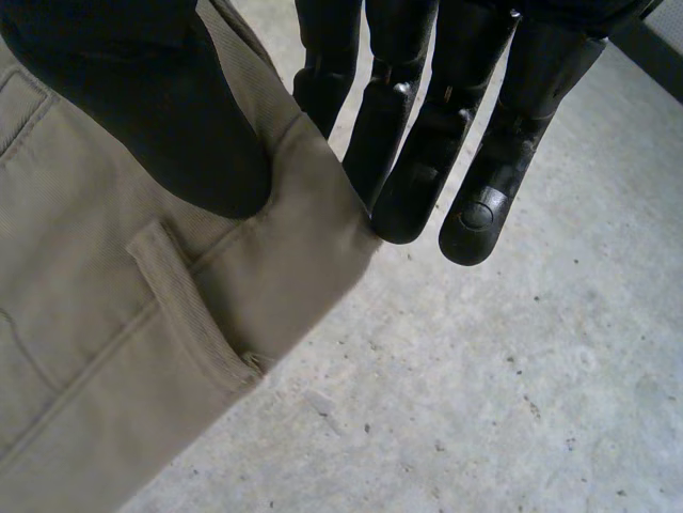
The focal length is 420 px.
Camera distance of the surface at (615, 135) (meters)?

Along the camera's viewing axis, the surface at (615, 135) is 0.957 m out.

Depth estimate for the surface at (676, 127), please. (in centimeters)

The surface at (676, 127) is at a depth of 103.1 cm.

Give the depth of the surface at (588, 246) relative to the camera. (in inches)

From the lens, the surface at (588, 246) is about 31.9 in away.

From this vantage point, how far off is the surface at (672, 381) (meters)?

In this image, the depth of the surface at (672, 381) is roughly 0.742 m.

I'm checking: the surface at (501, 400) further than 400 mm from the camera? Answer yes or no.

yes

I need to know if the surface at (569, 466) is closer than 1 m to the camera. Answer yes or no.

yes

